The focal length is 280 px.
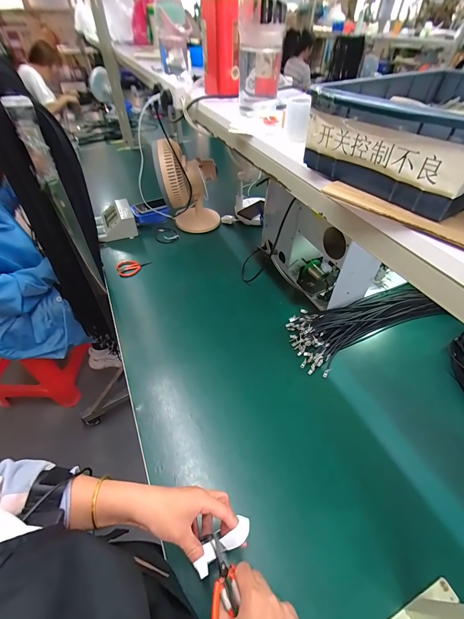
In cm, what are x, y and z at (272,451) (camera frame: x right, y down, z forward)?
(9.0, 31.5, 61.3)

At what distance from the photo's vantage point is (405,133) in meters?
0.25

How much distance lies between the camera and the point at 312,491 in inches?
21.92

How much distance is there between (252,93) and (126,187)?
1.17m

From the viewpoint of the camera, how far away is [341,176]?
1.069 ft

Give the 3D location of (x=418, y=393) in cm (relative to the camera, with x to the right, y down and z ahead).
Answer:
(45.0, 20.2, 66.6)

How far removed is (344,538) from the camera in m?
0.50

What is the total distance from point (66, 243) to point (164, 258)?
1.036 ft

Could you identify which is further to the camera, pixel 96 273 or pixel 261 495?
pixel 96 273

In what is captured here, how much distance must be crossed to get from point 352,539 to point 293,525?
4.21 inches

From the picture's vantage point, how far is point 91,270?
901 mm

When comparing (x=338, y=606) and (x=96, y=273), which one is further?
(x=96, y=273)

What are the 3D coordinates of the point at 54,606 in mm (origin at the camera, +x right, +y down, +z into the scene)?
(-128, 214, 199)

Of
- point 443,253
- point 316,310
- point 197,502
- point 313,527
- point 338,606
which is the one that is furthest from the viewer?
point 316,310

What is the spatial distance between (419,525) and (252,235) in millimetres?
969

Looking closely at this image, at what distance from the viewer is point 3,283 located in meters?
0.86

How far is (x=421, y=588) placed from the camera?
437 millimetres

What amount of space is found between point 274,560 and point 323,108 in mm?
687

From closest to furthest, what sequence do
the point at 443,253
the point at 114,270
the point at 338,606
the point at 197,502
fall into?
the point at 443,253, the point at 197,502, the point at 338,606, the point at 114,270

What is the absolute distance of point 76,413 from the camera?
4.574 feet

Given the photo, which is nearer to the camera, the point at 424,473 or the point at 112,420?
the point at 424,473

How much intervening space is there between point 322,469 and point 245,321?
426mm

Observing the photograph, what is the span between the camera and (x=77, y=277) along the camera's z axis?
0.97 metres
